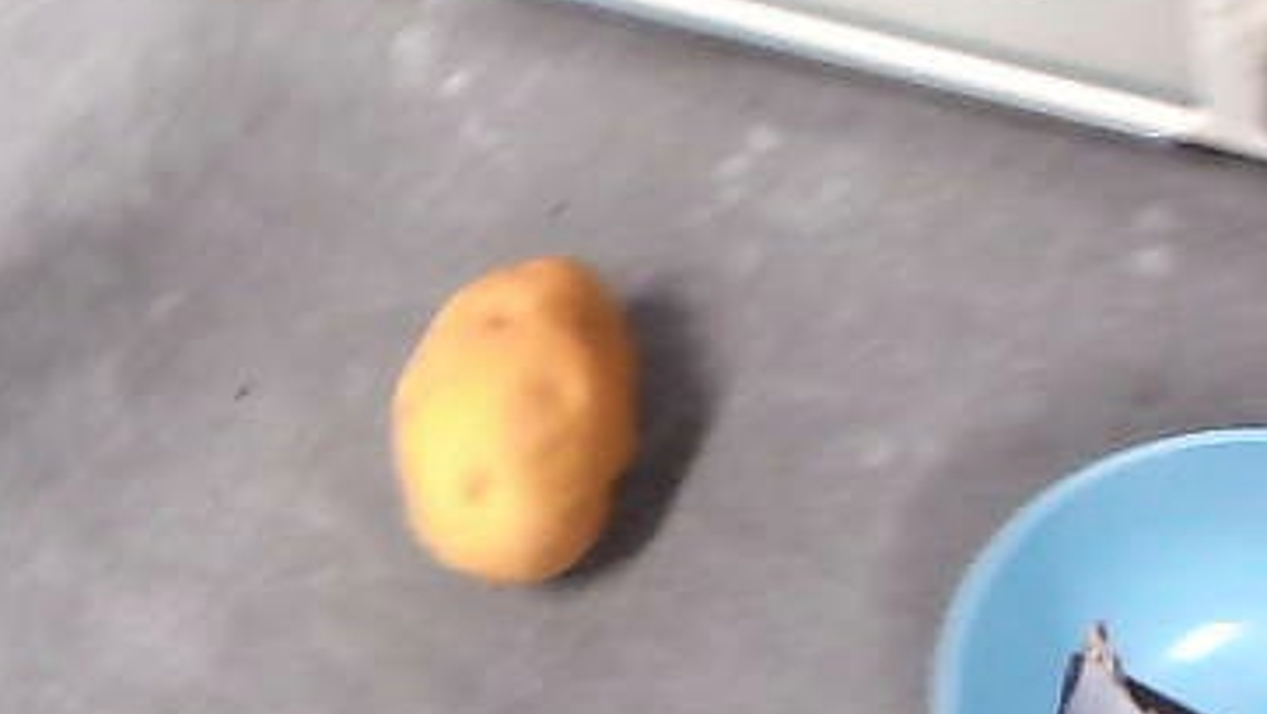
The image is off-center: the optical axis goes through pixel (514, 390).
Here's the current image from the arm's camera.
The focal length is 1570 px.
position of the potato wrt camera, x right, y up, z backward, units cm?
(-0.1, -0.2, -40.8)
